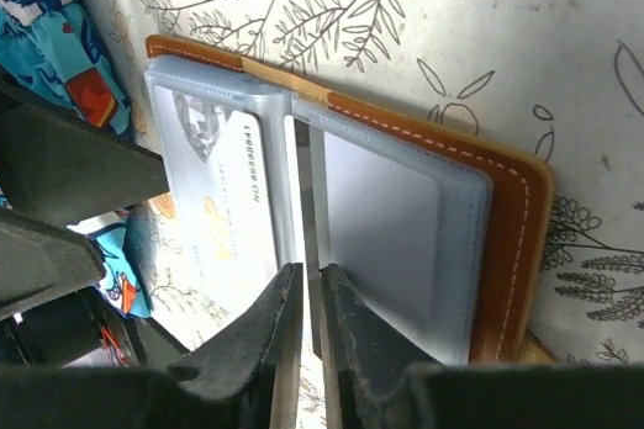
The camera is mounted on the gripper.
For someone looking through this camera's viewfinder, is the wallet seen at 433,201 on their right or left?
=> right
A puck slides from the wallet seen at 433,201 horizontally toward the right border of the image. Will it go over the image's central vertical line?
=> no
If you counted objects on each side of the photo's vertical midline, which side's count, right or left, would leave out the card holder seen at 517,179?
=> left
